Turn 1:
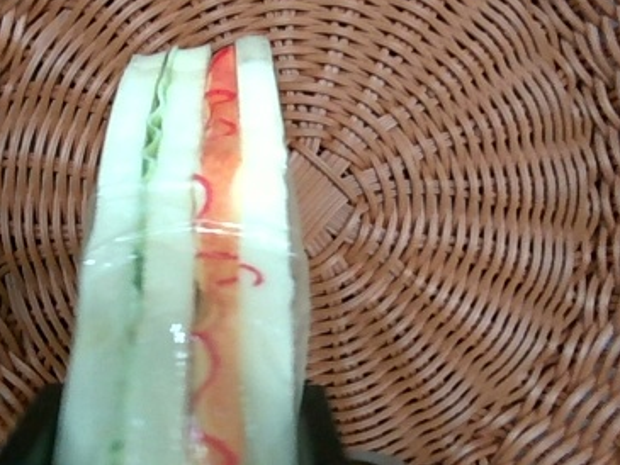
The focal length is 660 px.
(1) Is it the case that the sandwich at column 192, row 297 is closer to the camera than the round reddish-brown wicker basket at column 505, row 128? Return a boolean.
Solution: true
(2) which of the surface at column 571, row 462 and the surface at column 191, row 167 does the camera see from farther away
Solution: the surface at column 571, row 462
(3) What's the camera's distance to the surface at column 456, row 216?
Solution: 239 millimetres
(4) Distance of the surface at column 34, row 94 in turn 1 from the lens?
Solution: 217 millimetres
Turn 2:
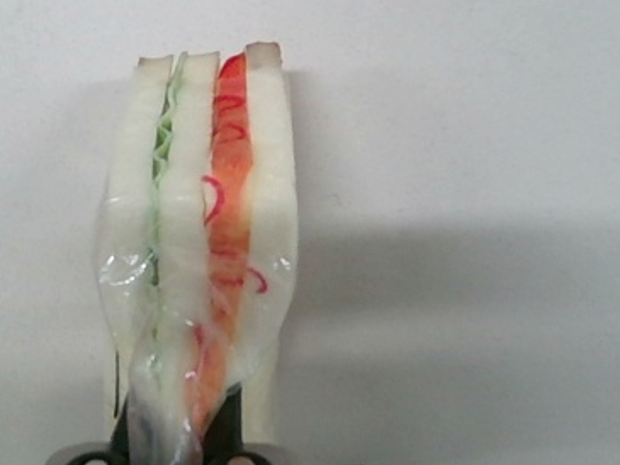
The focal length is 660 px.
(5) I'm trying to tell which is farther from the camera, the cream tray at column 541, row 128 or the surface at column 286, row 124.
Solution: the cream tray at column 541, row 128
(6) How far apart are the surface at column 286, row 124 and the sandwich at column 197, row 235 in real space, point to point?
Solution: 47 millimetres
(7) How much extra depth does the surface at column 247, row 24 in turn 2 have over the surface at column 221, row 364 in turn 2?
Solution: 87 millimetres
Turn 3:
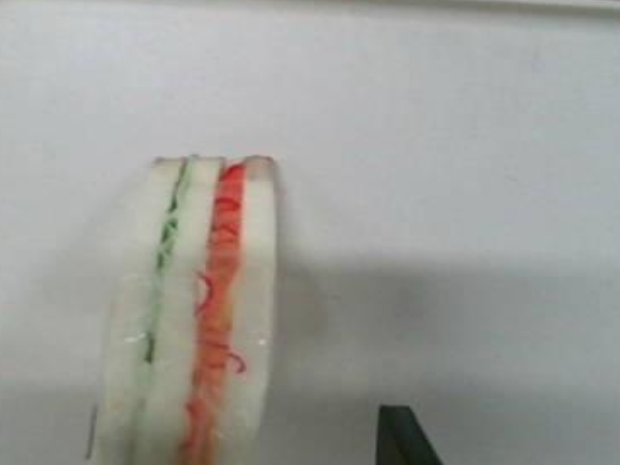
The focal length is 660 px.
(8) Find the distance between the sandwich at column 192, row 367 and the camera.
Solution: 183 millimetres
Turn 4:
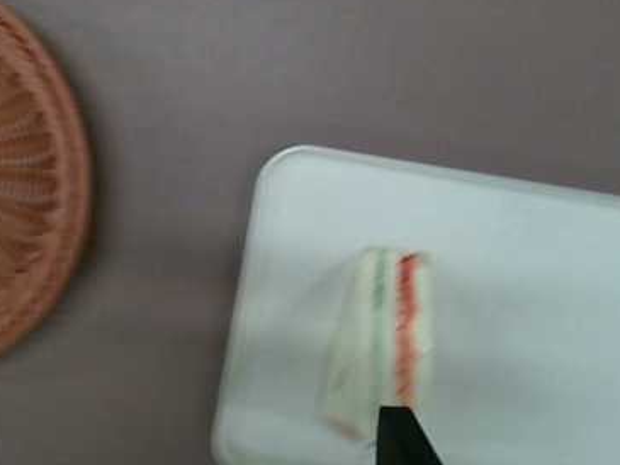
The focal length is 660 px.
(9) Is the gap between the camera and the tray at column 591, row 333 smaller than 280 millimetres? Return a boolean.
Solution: false
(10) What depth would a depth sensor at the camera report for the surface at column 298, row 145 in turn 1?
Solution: 230 millimetres
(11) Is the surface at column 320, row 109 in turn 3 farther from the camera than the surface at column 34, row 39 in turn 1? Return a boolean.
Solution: true
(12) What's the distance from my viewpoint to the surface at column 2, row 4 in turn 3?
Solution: 238 millimetres
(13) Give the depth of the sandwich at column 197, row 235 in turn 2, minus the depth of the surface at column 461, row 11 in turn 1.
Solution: -74 millimetres
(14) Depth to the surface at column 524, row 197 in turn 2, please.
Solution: 255 millimetres
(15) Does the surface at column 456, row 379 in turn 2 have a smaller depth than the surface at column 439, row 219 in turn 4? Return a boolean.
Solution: true
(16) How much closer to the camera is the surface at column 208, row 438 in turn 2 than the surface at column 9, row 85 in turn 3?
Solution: 112 millimetres
